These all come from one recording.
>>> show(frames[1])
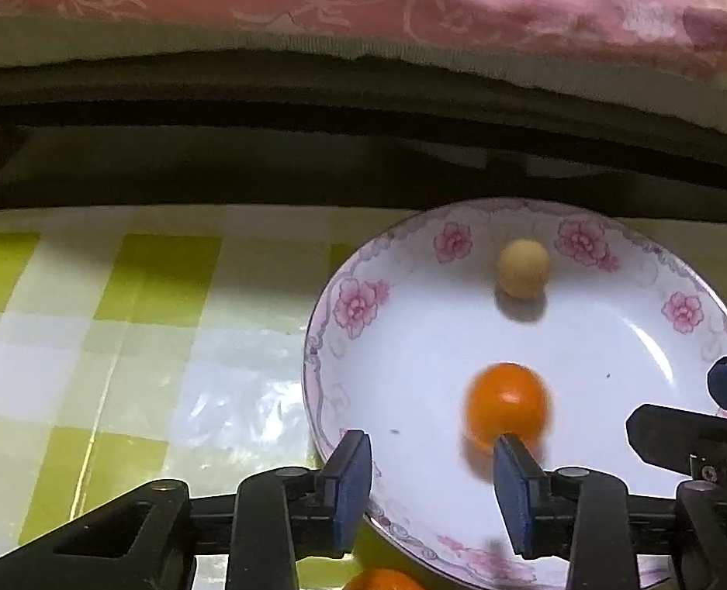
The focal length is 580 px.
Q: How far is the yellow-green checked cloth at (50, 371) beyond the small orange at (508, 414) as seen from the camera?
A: 4.6 cm.
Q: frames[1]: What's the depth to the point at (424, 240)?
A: 26.1 cm.
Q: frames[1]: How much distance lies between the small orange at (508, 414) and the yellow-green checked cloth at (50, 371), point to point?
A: 20.0 cm.
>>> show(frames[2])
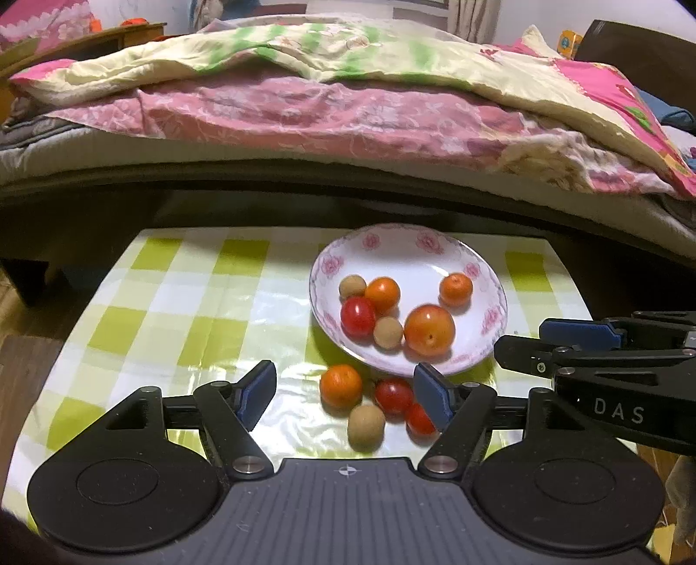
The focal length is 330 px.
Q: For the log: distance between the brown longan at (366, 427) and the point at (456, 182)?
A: 27.3 cm.
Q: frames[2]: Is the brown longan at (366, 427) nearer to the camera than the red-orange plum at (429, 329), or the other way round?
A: The brown longan.
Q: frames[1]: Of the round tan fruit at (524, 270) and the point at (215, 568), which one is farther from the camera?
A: The round tan fruit at (524, 270).
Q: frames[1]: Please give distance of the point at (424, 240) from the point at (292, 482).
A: 16.8 cm.
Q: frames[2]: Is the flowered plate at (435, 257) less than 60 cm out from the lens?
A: Yes.
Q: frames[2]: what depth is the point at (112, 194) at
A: 35.0 cm.
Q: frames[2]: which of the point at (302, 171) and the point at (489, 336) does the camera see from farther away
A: The point at (302, 171).
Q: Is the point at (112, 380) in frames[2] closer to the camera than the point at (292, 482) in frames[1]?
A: No.
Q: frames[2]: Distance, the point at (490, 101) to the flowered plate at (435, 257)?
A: 20.9 cm.
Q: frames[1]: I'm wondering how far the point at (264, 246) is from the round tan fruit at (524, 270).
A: 12.8 cm.
